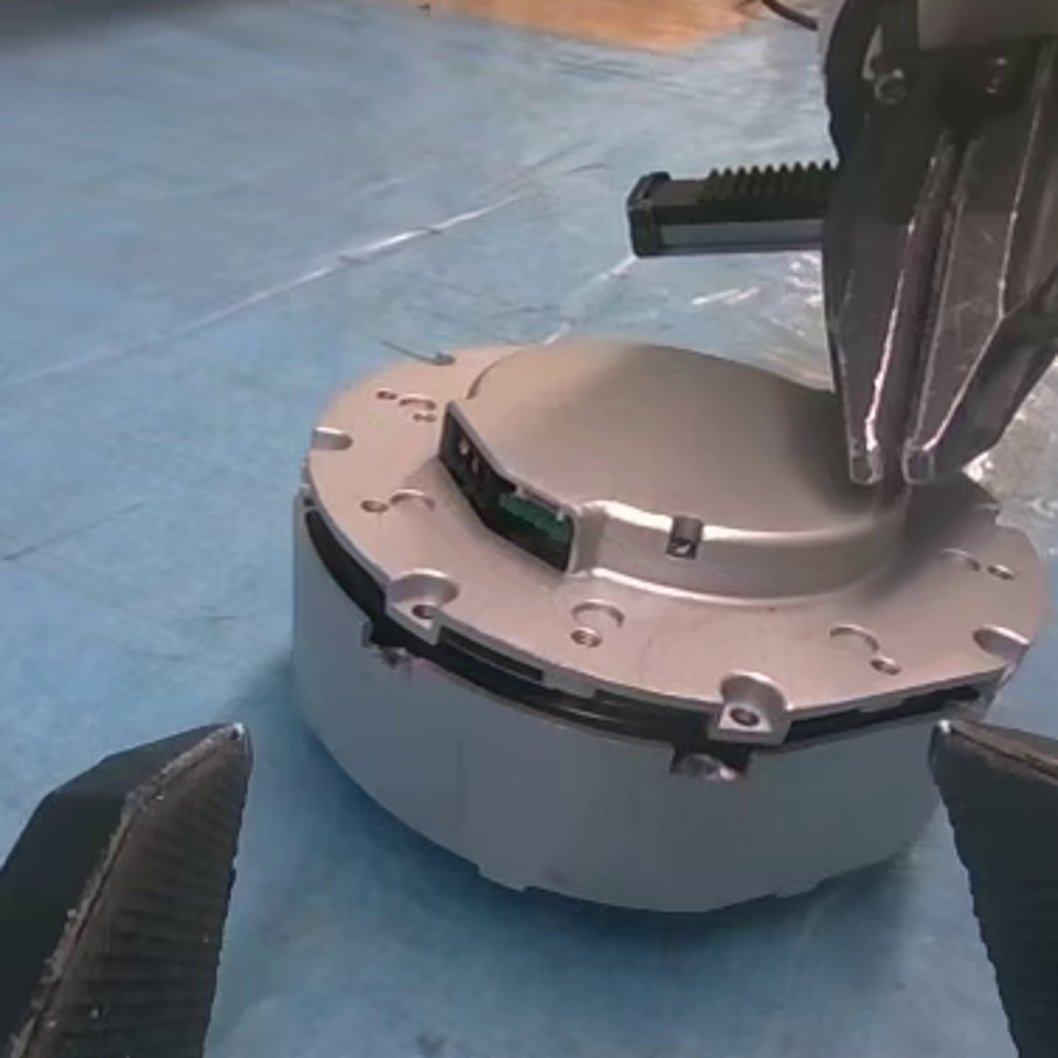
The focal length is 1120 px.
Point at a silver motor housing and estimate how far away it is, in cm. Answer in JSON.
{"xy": [623, 648], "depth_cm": 11.7}
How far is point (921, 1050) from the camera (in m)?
0.129
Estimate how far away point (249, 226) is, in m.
0.333
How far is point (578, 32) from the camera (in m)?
0.648
